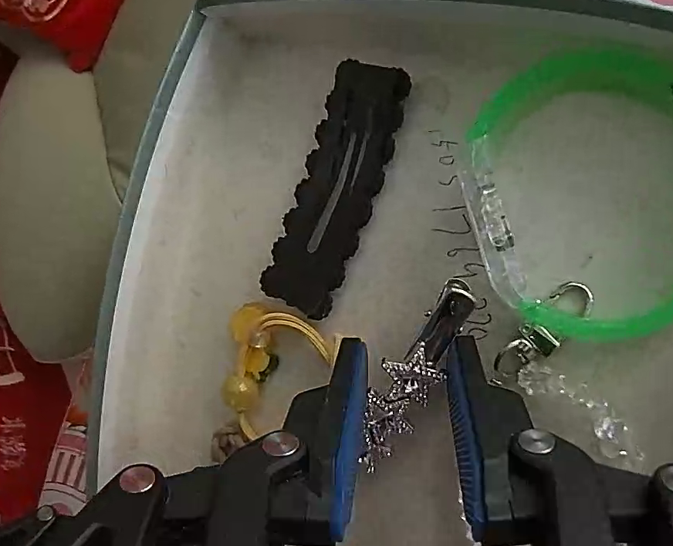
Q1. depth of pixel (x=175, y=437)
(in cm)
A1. It's 18.7 centimetres away.

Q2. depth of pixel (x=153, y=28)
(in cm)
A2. It's 39.4 centimetres away.

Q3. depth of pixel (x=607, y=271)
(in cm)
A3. It's 10.9 centimetres away.

